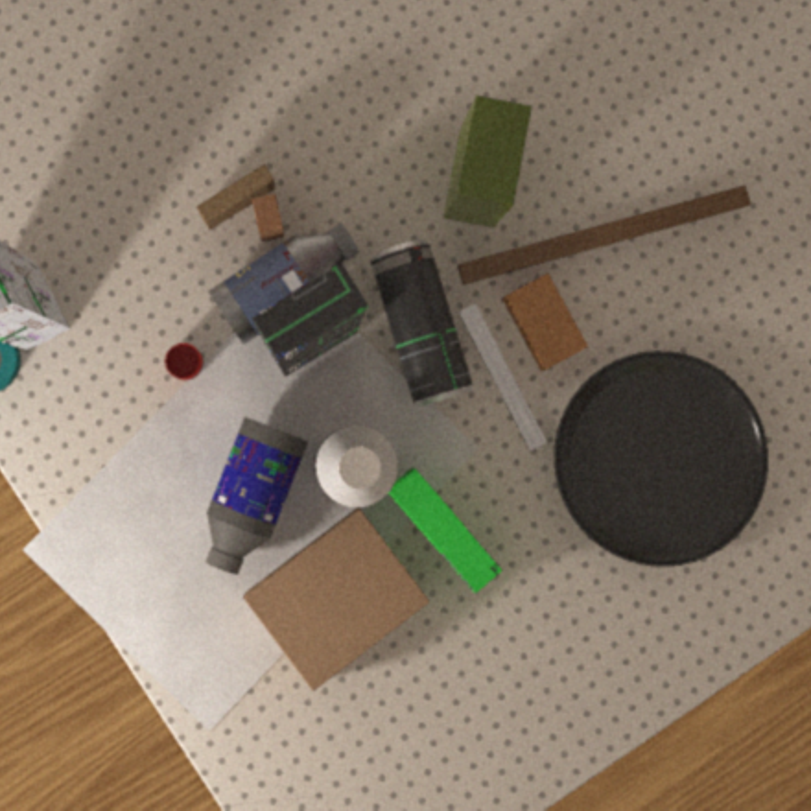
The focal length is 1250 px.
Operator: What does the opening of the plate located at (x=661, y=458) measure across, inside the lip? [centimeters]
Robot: 18 cm
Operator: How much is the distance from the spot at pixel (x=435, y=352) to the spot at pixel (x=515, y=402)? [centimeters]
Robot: 10 cm
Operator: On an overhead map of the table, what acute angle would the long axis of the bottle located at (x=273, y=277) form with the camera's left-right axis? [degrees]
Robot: 33 deg
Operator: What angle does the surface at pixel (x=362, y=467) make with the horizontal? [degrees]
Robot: 0 deg
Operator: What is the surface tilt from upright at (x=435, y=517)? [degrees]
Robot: 90 deg
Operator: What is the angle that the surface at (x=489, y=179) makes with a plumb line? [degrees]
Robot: 90 deg
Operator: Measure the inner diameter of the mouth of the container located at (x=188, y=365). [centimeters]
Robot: 3 cm
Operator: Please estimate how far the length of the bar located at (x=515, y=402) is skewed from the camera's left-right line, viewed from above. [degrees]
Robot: 63 deg
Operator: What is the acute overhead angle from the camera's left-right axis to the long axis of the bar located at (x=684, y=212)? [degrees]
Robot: 16 deg
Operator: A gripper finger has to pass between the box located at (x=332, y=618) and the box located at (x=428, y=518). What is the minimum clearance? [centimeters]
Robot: 3 cm
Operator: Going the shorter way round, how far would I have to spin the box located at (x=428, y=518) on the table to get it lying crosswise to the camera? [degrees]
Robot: 49 deg
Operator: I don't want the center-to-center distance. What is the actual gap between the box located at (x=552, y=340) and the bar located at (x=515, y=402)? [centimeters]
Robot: 2 cm
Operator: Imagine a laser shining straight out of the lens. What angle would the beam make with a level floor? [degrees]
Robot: 85 deg
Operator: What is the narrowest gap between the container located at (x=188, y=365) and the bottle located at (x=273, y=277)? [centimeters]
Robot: 3 cm
